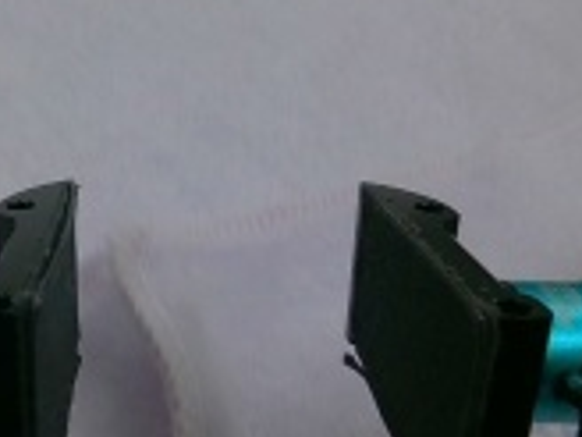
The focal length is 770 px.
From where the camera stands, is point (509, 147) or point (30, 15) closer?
point (30, 15)
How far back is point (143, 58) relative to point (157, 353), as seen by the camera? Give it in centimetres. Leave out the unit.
7.1
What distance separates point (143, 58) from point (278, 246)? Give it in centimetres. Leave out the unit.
6.1
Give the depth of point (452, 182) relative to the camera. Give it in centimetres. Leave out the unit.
20.8
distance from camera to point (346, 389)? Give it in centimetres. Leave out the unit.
13.9
